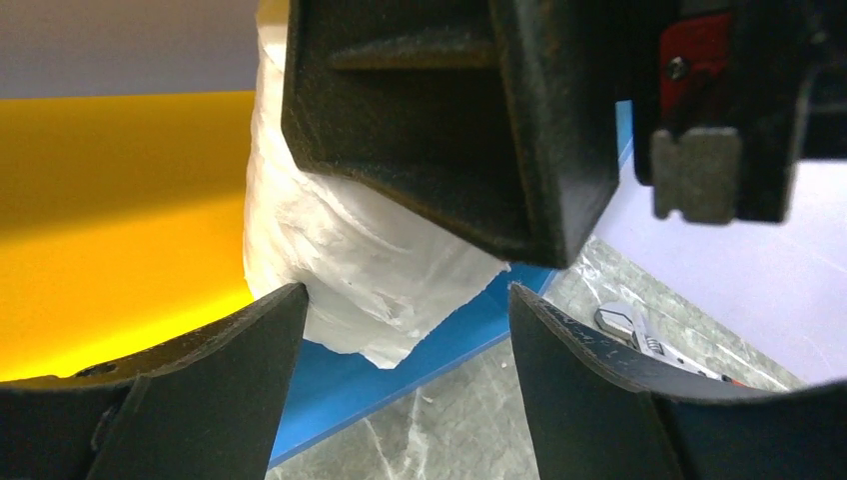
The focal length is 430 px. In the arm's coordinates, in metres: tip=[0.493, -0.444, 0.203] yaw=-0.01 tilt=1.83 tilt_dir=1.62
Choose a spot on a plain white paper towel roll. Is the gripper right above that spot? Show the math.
Plain white paper towel roll: pixel (390, 272)
Where the gripper would land: (387, 350)
Gap right in the image ≈ -0.009 m
Gap up in the image ≈ -0.020 m, after correcting for the viewing angle (in raw pixels, the point is above the landing spot)
Image right, in the arm's axes = (cos(yaw), sin(yaw)) = (cos(-0.01), sin(-0.01)) = (1.000, -0.010)
Image up, in the arm's axes = (-sin(yaw), cos(yaw)) = (0.010, 1.000)
Move = gap right * image right + gap up * image up = -0.009 * (1.000, -0.010) + (-0.020) * (0.010, 1.000) = (-0.009, -0.020) m
New position = tip + move = (0.493, -0.444) + (-0.009, -0.020) = (0.484, -0.464) m
Length of the move = sqrt((-0.009)^2 + (-0.020)^2) = 0.022 m
Lined up (within 0.02 m)? 0.022 >= 0.02, so no
